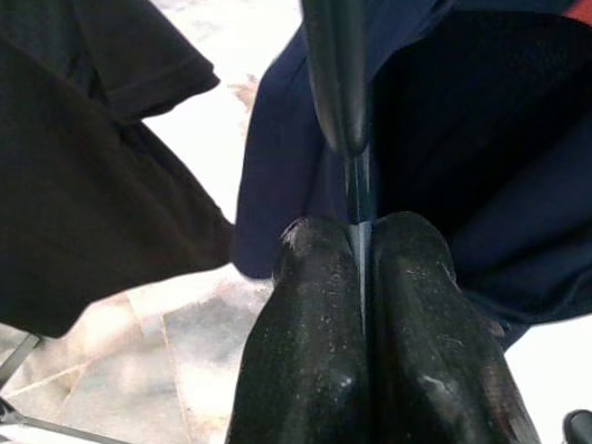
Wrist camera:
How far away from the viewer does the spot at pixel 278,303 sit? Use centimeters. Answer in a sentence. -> The distance between the lens and the spot at pixel 278,303 is 6.8 cm.
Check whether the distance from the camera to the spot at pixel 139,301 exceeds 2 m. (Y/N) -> N
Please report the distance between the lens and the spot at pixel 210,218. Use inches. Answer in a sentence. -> The distance between the lens and the spot at pixel 210,218 is 23.2 in.
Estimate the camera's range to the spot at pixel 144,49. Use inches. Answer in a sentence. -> The spot at pixel 144,49 sits 11.7 in from the camera.
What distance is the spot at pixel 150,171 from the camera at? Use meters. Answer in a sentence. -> Looking through the camera, the spot at pixel 150,171 is about 0.455 m away.
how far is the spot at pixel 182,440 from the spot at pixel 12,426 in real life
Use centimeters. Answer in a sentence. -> The spot at pixel 12,426 and the spot at pixel 182,440 sit about 30.5 cm from each other.
